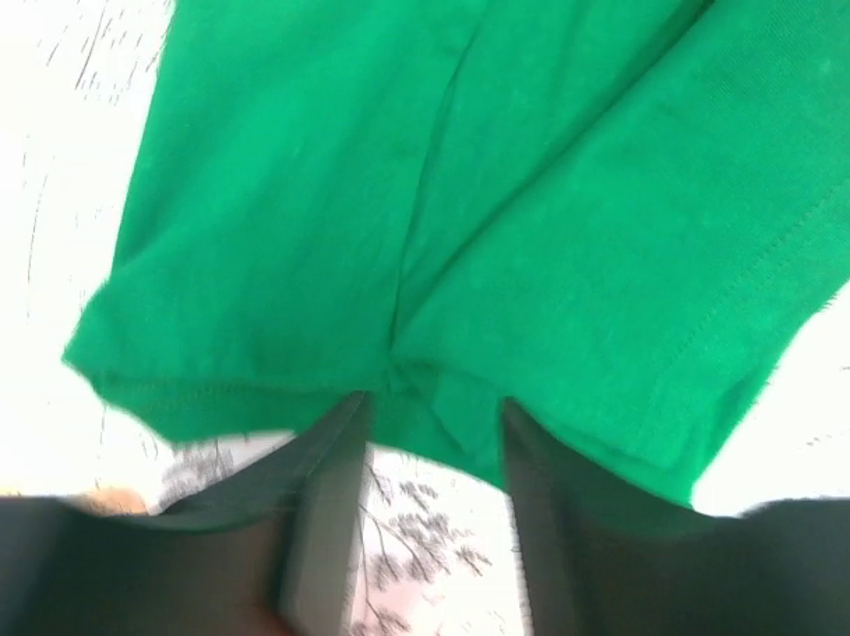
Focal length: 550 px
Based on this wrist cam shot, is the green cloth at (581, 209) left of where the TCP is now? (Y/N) N
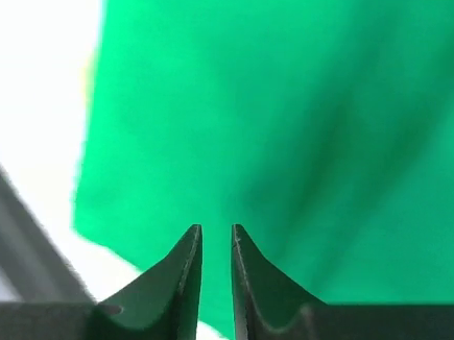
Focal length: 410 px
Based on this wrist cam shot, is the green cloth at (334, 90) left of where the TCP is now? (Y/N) N
